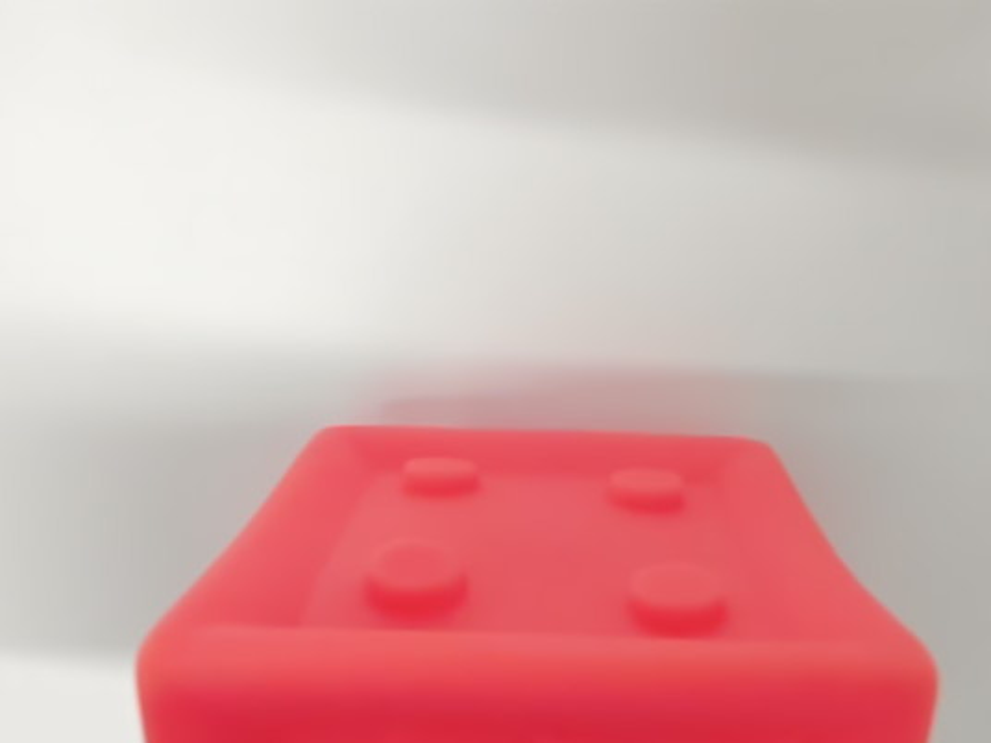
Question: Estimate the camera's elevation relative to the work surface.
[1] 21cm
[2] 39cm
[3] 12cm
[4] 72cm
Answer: 3

